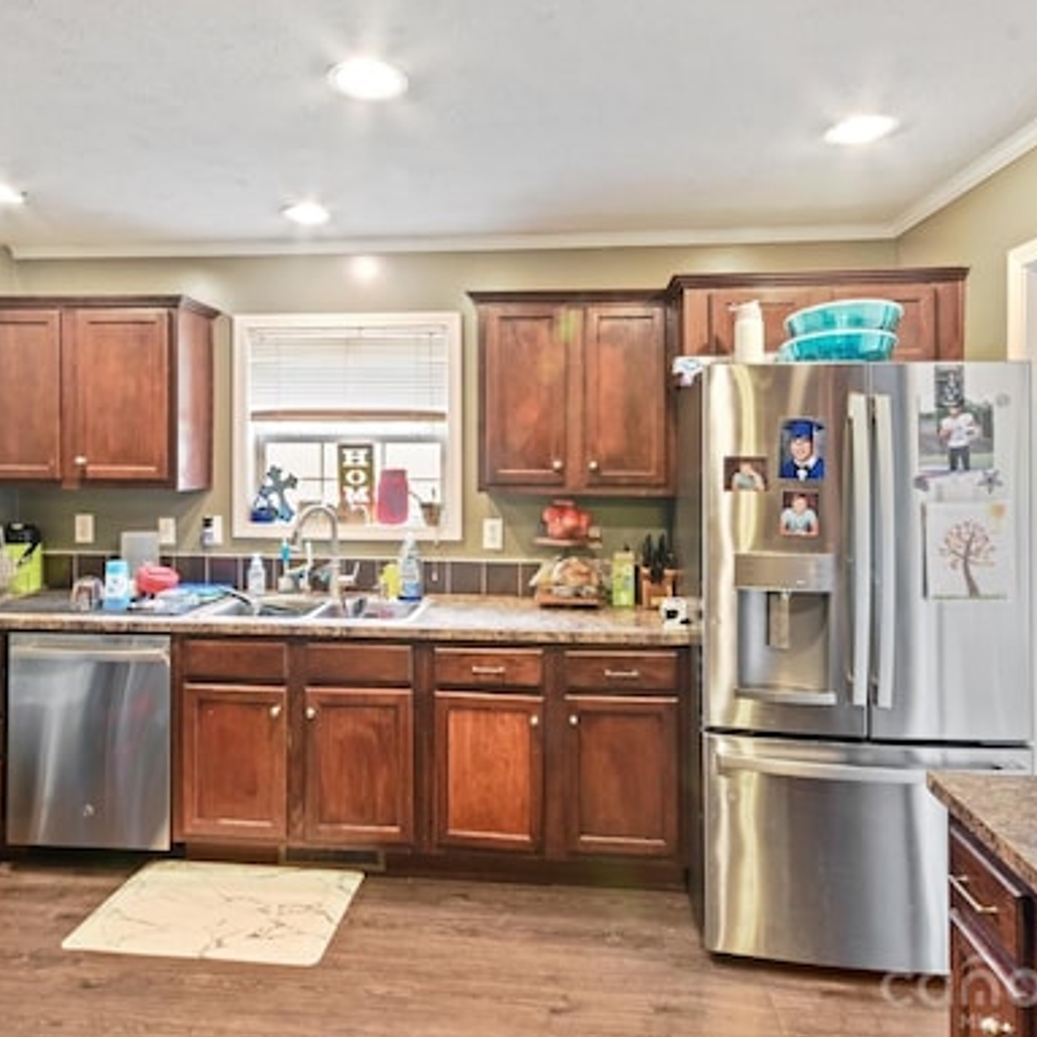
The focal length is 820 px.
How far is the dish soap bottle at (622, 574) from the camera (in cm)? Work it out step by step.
Endpoints: (623, 548), (623, 608)
Actual size ≈ 24.8 cm
Apparent size = 608 - 548 = 60 px
Distance from the camera = focal length * actual size / apparent size = 820 * 24.8 / 60 = 338.9 cm
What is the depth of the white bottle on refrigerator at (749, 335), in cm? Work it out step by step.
Endpoints: (749, 300), (749, 362)
Actual size ≈ 20.8 cm
Apparent size = 362 - 300 = 62 px
Distance from the camera = focal length * actual size / apparent size = 820 * 20.8 / 62 = 275.1 cm
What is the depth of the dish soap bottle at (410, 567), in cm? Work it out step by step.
Endpoints: (409, 534), (412, 601)
Actual size ≈ 29.3 cm
Apparent size = sqrt((412 - 409)^2 + (601 - 534)^2) = 67 px
Distance from the camera = focal length * actual size / apparent size = 820 * 29.3 / 67 = 358.6 cm
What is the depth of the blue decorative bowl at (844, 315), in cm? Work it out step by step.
Endpoints: (786, 320), (903, 315)
Actual size ≈ 36.8 cm
Apparent size = sqrt((903 - 786)^2 + (320 - 315)^2) = 117 px
Distance from the camera = focal length * actual size / apparent size = 820 * 36.8 / 117 = 257.9 cm
